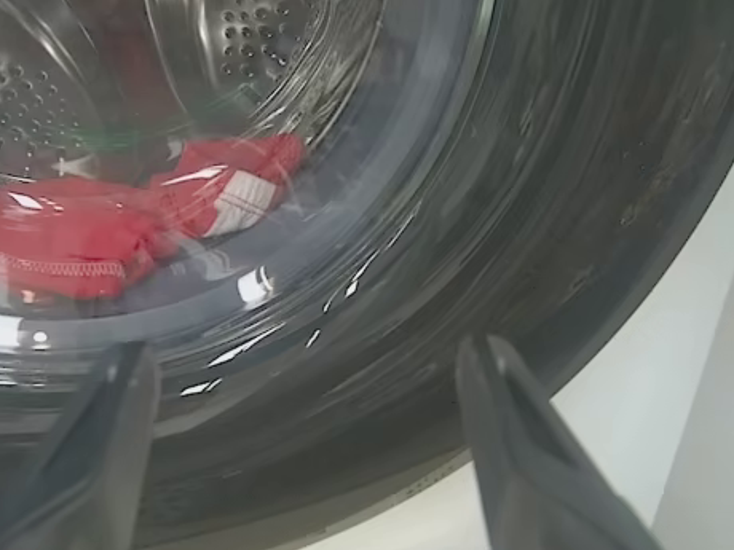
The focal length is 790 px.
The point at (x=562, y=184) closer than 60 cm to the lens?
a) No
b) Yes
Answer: b)
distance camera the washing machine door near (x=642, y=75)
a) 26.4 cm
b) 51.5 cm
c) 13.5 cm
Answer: a)
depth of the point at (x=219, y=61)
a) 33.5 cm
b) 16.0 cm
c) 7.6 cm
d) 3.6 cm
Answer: a)
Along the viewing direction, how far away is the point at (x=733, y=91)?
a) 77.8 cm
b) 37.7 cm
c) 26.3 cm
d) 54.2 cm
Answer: c)
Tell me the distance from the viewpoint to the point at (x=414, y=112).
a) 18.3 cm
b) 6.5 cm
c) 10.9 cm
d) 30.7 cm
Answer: d)
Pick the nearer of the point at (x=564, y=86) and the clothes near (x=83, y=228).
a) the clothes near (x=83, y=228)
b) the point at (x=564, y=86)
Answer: b)
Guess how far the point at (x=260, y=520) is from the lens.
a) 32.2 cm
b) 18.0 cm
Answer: a)
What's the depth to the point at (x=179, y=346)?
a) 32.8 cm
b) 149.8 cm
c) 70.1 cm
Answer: a)
